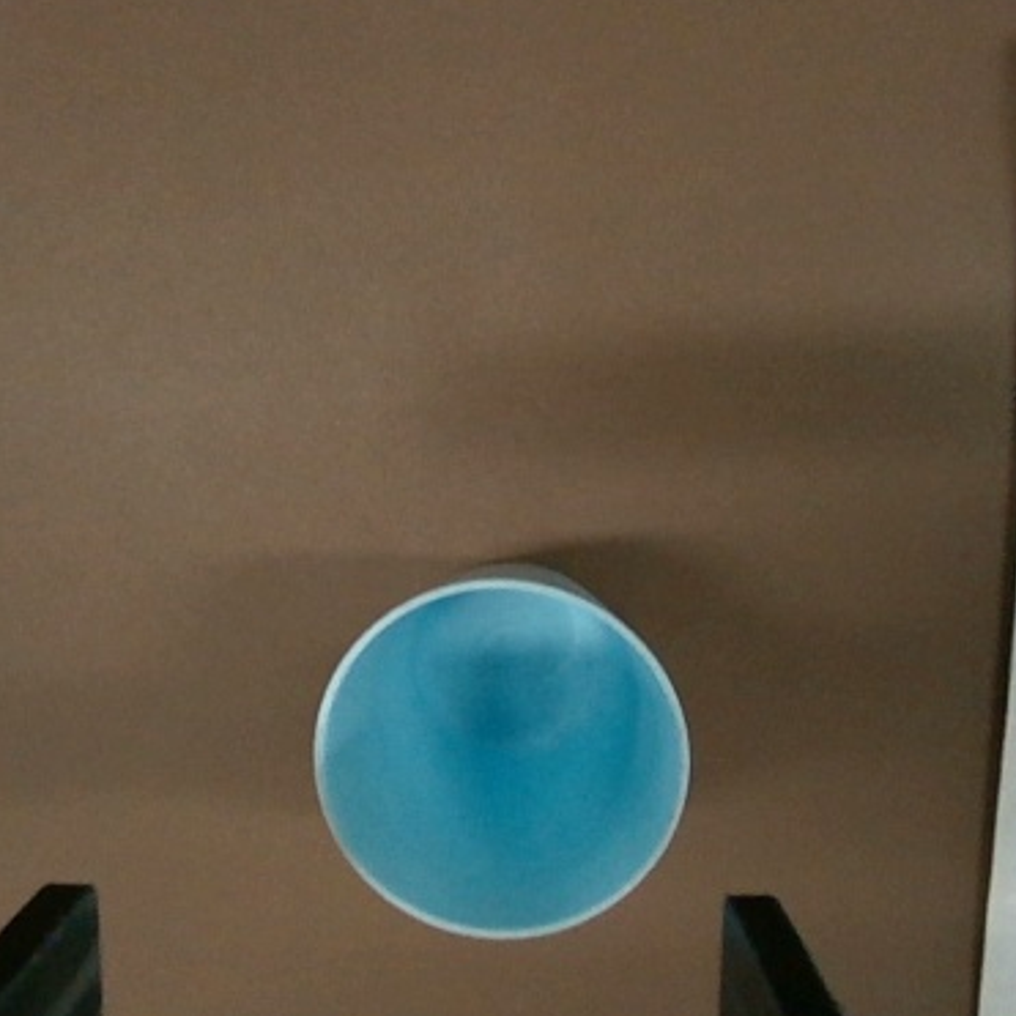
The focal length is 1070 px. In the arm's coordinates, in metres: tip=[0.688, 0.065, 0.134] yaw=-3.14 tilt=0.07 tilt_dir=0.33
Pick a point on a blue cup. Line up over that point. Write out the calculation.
Blue cup: pixel (505, 738)
Where the gripper would land: (476, 711)
Gap right in the picture ~ 0.008 m
Gap up in the picture ~ -0.008 m
Picture right, in the arm's axes = (cos(yaw), sin(yaw)) = (cos(-3.14), sin(-3.14)) = (-1.000, -0.002)
Picture up, in the arm's axes = (-sin(yaw), cos(yaw)) = (0.002, -1.000)
Move = gap right * picture right + gap up * picture up = 0.008 * (-1.000, -0.002) + (-0.008) * (0.002, -1.000) = (-0.008, 0.008) m
Goal = tip + move = (0.688, 0.065) + (-0.008, 0.008) = (0.680, 0.073) m
Distance to move = sqrt((-0.008)**2 + 0.008**2) = 0.011 m
Lined up before moving (within 0.02 m)? 0.011 < 0.02, so yes
